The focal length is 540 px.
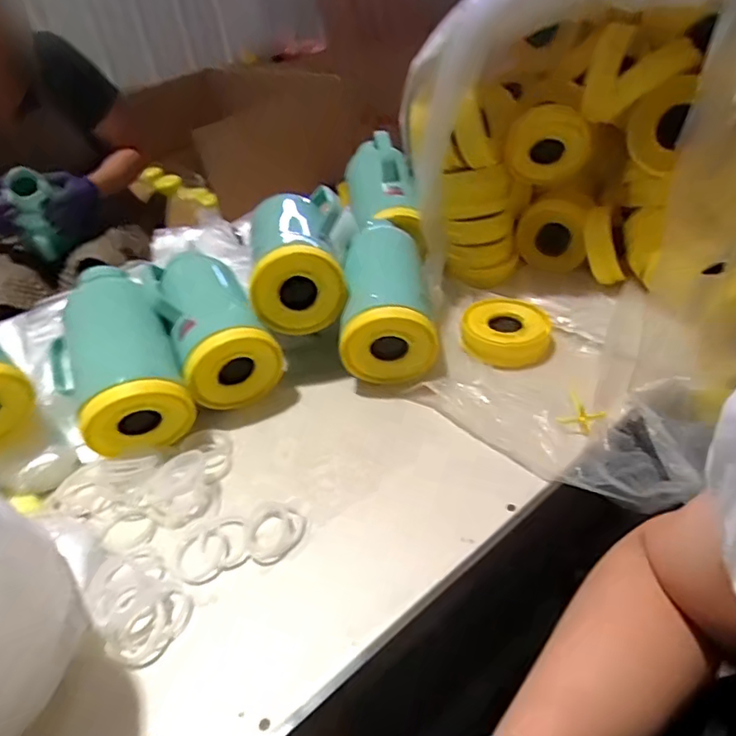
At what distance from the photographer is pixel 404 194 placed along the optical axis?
103.2 centimetres

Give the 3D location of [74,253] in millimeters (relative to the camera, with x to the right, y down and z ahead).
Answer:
(-655, -255, 1209)

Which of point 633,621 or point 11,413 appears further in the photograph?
point 11,413

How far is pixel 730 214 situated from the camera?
73.4 centimetres

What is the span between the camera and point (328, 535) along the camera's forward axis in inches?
23.73

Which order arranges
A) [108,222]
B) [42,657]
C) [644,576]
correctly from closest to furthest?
[644,576], [42,657], [108,222]

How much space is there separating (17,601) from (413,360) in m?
0.529

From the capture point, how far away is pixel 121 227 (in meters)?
1.370

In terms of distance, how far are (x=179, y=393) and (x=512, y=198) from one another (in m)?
0.834

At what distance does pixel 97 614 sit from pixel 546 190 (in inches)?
44.41

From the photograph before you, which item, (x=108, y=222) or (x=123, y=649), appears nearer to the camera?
(x=123, y=649)

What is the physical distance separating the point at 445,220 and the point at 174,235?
571 millimetres

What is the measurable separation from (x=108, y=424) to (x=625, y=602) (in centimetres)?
59.0

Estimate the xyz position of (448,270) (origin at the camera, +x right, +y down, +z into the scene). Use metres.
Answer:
(0.158, -0.190, 1.062)

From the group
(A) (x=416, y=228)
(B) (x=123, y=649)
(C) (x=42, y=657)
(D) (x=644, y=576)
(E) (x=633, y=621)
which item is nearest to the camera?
(E) (x=633, y=621)

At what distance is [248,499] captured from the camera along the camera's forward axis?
651 mm

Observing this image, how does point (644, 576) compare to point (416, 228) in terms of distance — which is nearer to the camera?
point (644, 576)

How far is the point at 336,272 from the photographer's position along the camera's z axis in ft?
2.459

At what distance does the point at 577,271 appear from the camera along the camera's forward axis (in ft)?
3.622

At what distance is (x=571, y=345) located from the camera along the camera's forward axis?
86.4cm

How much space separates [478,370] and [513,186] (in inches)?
19.45

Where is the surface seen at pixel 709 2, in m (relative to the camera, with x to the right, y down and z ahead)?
(0.584, -0.627, 0.928)

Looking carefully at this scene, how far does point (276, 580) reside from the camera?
564 mm
